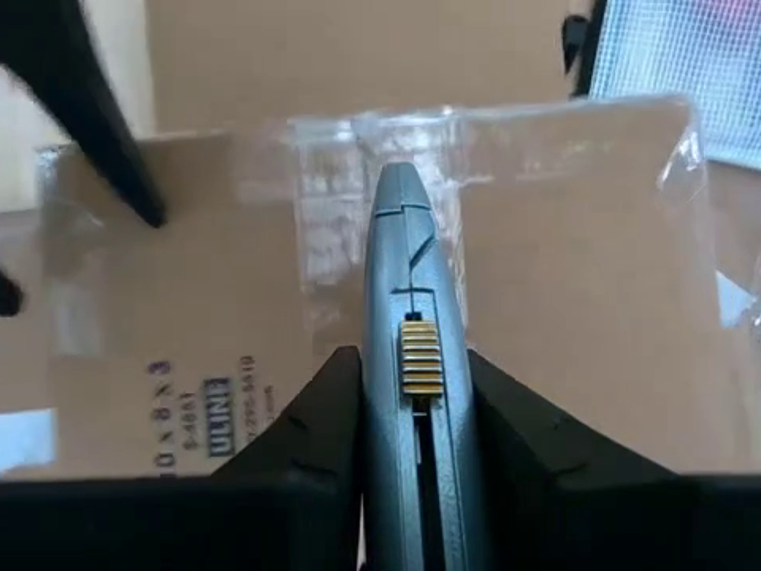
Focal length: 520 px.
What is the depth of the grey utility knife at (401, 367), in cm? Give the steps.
Actual size ≈ 1.7 cm
Edges: (364, 369), (470, 365)
Apparent size = √((470 − 364)² + (369 − 365)²) = 106 px
Distance = focal length × actual size ÷ apparent size = 520 × 1.7 ÷ 106 = 8.3 cm
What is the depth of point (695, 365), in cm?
14.8
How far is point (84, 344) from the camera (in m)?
0.164
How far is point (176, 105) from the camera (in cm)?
25.0
